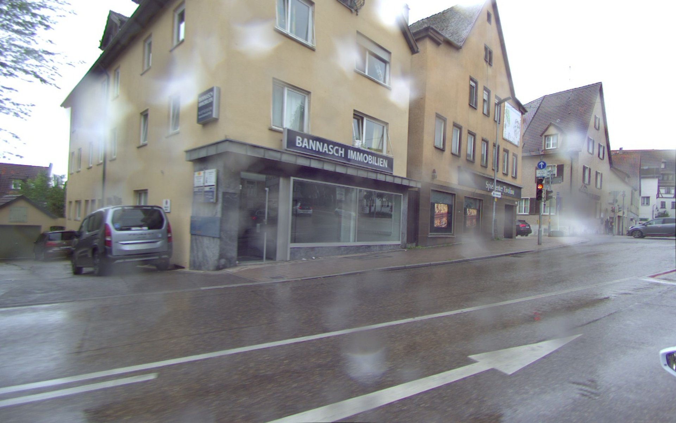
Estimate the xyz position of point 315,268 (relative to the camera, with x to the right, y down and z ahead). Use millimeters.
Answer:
(-617, 1273, 8456)

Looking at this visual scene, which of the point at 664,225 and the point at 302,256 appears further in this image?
the point at 664,225

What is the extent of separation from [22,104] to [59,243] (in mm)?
11051

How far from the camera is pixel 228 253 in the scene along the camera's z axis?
9015 mm

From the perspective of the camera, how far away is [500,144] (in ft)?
74.6

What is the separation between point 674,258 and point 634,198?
61609 mm

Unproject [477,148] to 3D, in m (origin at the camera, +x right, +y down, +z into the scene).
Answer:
(7.94, -3.66, 20.10)

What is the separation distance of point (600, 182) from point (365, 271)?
42613 mm

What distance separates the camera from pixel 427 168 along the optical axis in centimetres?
1628

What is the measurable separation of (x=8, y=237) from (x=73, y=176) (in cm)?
585

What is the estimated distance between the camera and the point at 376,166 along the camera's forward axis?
1290 centimetres

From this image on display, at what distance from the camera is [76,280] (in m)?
8.49

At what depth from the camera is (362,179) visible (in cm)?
1287

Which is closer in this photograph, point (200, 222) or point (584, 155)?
point (200, 222)

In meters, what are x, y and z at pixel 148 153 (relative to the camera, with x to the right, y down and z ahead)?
(-7.06, -2.12, 12.72)

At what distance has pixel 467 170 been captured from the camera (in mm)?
19221

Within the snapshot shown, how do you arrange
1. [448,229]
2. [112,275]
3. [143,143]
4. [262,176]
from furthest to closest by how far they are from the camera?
[448,229], [143,143], [262,176], [112,275]

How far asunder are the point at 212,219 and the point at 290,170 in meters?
2.76

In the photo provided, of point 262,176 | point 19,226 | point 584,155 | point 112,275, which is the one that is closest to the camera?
point 112,275

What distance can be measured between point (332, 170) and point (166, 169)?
18.0ft

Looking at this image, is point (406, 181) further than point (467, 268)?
Yes

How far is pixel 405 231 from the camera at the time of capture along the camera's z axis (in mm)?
15446

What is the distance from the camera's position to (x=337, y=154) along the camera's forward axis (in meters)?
11.4
